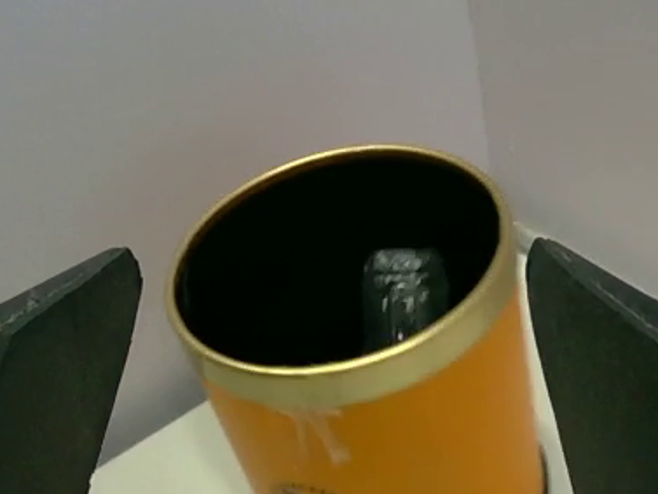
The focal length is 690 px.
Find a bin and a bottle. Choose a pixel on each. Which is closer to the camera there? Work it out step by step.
Bin: pixel (397, 437), depth ≈ 37.3 cm
Bottle: pixel (402, 288), depth ≈ 51.0 cm
Compare the depths: 37.3 < 51.0
Closer: bin
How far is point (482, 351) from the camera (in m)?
0.39
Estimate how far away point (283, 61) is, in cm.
64.9
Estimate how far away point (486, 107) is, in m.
0.79
